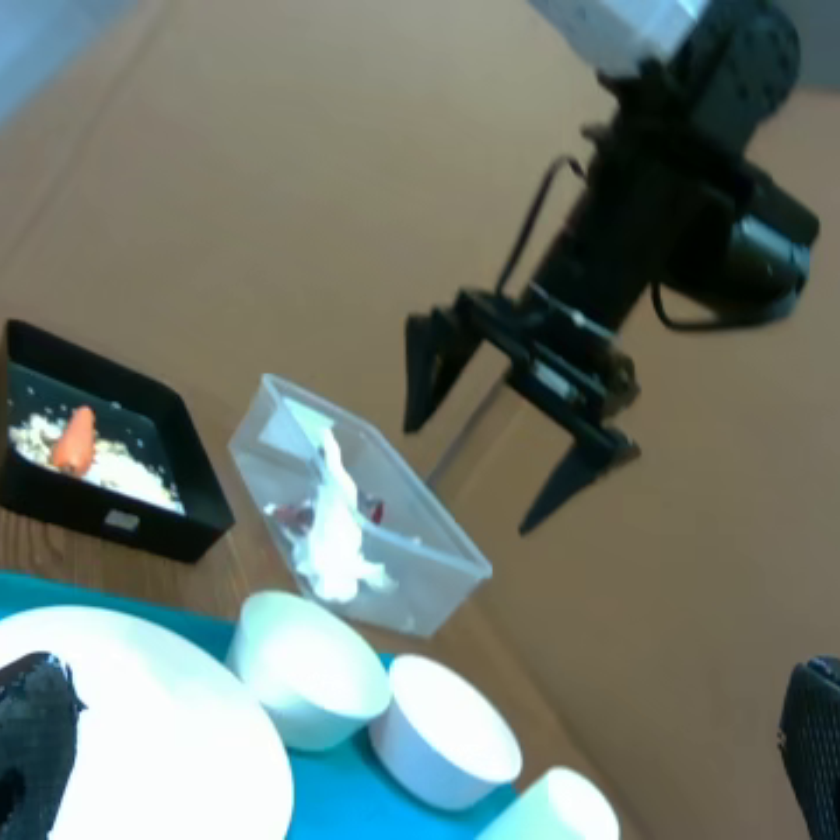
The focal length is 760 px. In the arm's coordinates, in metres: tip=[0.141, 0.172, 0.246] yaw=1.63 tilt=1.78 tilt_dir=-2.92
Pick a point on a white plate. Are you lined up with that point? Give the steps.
White plate: pixel (180, 766)
Going straight down, the gripper lands: below the picture
Error right in the picture ≈ 0.011 m
Error up in the picture ≈ 0.291 m
Picture right, in the arm's axes = (cos(yaw), sin(yaw)) = (cos(1.63), sin(1.63)) = (-0.059, 0.998)
Picture up, in the arm's axes = (-sin(yaw), cos(yaw)) = (-0.998, -0.059)
Move = error right × picture right + error up × picture up = 0.011 × (-0.059, 0.998) + 0.291 × (-0.998, -0.059) = (-0.291, -0.006) m
Goal = tip + move = (0.141, 0.172) + (-0.291, -0.006) = (-0.150, 0.166) m
Distance to move = √((-0.291)² + (-0.006)²) = 0.291 m
Lined up (within 0.02 m)? 0.291 ≥ 0.02, so no
